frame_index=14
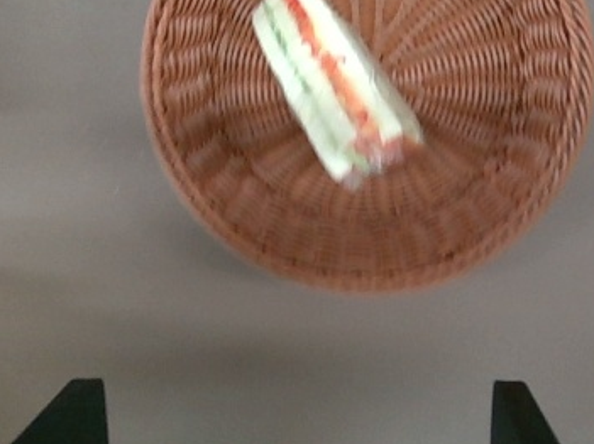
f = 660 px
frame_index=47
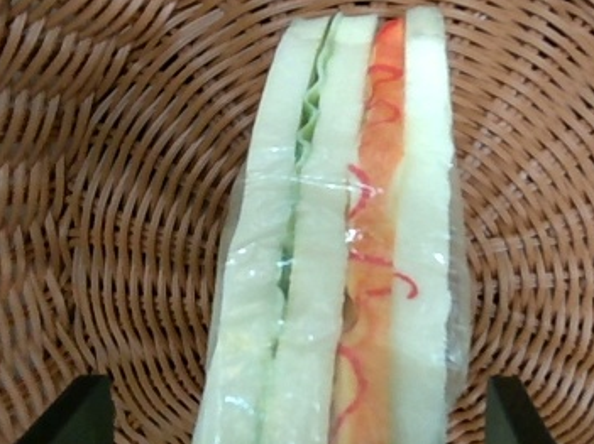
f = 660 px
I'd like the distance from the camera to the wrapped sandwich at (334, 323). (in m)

The camera is 0.135m from the wrapped sandwich at (334, 323).

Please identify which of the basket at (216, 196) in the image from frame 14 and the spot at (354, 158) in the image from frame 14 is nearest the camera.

The closer one is the spot at (354, 158) in the image from frame 14.

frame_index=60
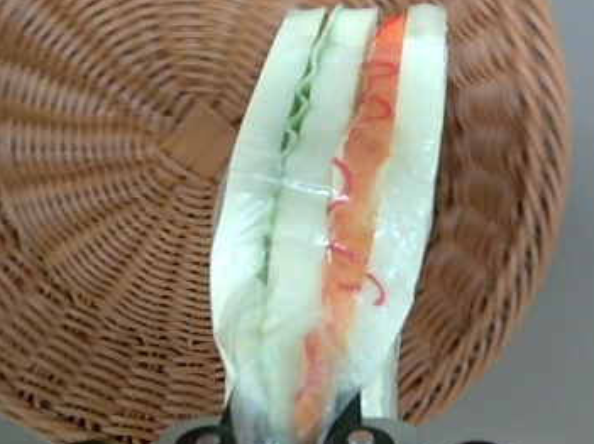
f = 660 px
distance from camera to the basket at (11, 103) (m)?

0.303m or so.

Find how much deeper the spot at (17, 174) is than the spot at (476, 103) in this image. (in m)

I'd say 0.054m.

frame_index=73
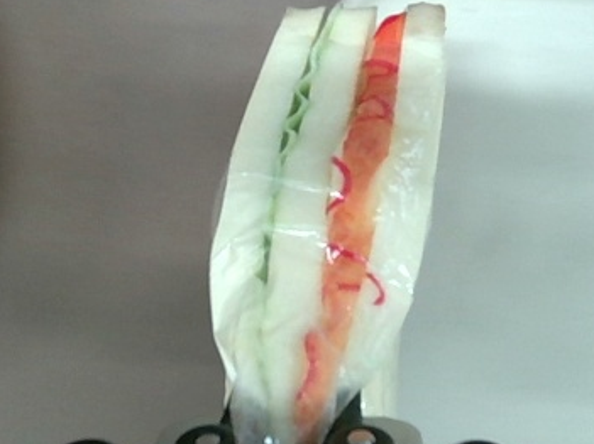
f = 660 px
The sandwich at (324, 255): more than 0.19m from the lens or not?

No.

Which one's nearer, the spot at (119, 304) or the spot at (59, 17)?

It's the spot at (59, 17).

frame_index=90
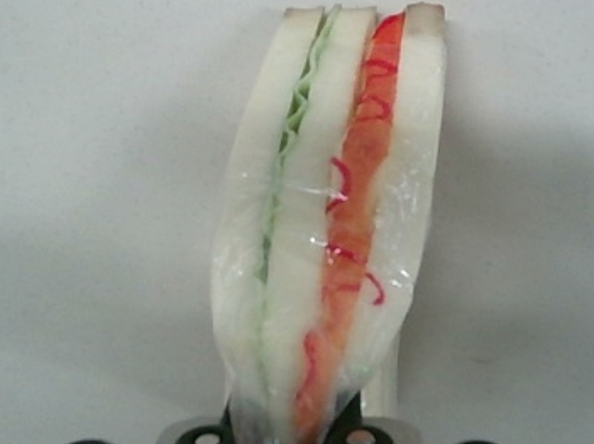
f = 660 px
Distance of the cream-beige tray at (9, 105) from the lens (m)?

About 0.221m.

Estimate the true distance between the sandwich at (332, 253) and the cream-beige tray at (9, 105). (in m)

They're about 0.139m apart.

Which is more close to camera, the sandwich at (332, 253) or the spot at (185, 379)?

It looks like the sandwich at (332, 253) is nearer.

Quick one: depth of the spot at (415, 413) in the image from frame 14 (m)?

0.565m, roughly.

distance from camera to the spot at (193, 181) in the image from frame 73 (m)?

The camera is 0.286m from the spot at (193, 181) in the image from frame 73.

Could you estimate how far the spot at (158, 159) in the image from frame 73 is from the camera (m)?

Its depth is about 0.285m.

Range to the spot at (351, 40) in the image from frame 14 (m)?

Depth: 0.385m.

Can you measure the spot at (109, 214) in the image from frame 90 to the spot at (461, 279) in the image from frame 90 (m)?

0.121m or so.

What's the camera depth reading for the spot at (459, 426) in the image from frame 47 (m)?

Somewhere near 0.236m.

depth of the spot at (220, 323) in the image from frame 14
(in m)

It's roughly 0.552m from the lens.

